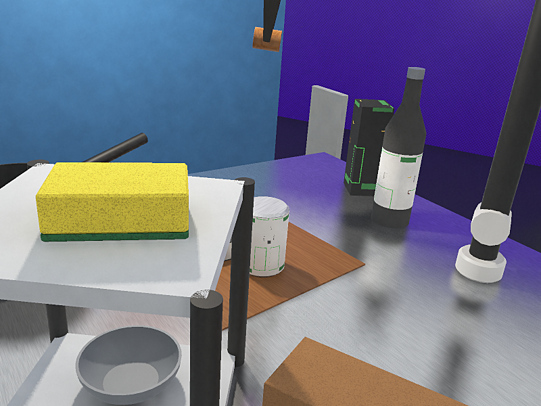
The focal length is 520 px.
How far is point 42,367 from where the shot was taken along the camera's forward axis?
0.58m

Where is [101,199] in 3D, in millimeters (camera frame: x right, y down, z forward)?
(-128, -3, 392)

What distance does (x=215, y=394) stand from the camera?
370 millimetres

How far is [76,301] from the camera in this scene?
354 mm

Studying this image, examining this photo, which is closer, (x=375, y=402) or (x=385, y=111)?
(x=375, y=402)

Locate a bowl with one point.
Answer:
(128, 364)

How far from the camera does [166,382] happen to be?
0.53 metres

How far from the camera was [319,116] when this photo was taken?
2792mm

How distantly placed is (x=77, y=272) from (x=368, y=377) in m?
0.31

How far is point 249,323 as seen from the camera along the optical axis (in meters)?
0.71

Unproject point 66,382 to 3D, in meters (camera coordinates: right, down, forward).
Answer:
(-0.223, 0.196, 0.566)

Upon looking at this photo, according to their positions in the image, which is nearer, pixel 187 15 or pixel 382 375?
pixel 382 375

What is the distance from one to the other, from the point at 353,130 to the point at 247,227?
648mm

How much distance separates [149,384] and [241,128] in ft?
3.49

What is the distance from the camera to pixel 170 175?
0.44 metres

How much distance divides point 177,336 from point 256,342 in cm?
10.3

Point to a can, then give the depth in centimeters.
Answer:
(268, 236), 78.0 centimeters

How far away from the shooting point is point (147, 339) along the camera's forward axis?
0.61 metres

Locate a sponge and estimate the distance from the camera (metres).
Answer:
(113,201), 0.395 metres

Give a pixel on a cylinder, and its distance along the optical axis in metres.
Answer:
[266,44], 0.889 metres

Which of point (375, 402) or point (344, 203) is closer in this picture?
point (375, 402)
